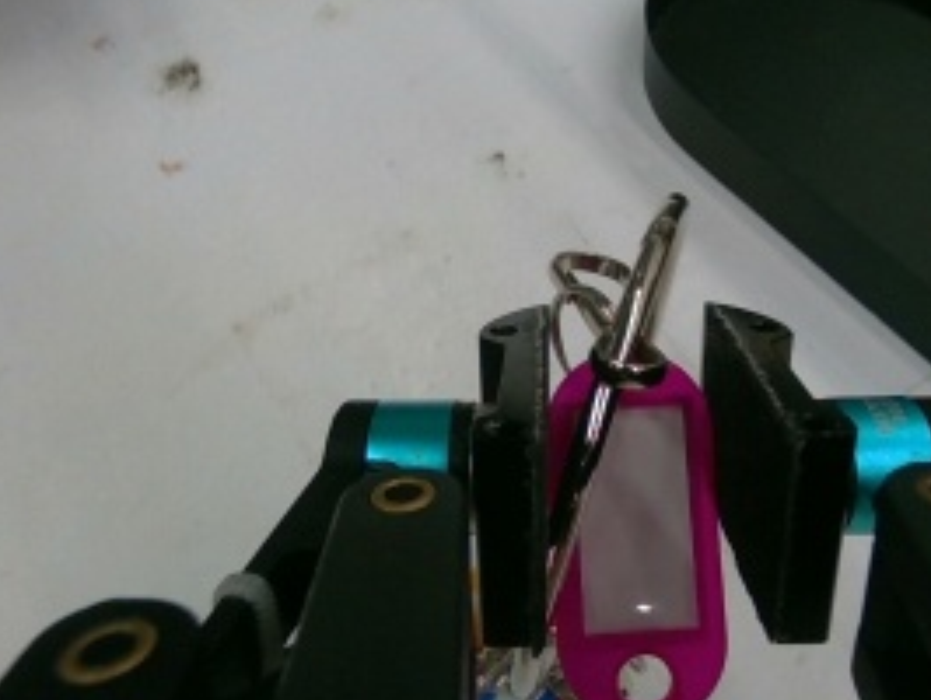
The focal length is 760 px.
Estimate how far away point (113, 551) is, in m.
0.236
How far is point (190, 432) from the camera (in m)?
0.254
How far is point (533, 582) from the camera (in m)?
0.080
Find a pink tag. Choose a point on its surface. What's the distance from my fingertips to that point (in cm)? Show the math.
Where the fingertips would meet: at (608, 386), depth ≈ 11.2 cm
Pink tag: at (638, 610), depth ≈ 9.7 cm
Ahead = object depth − fingertip depth = 9.7 − 11.2 = -1.5 cm
Right of the fingertips ≈ 0.3 cm
Down from the fingertips ≈ 2.8 cm
Total distance = √(ahead² + right² + down²) = √((-1.5)² + 0.3² + 2.8²) = 3.2 cm
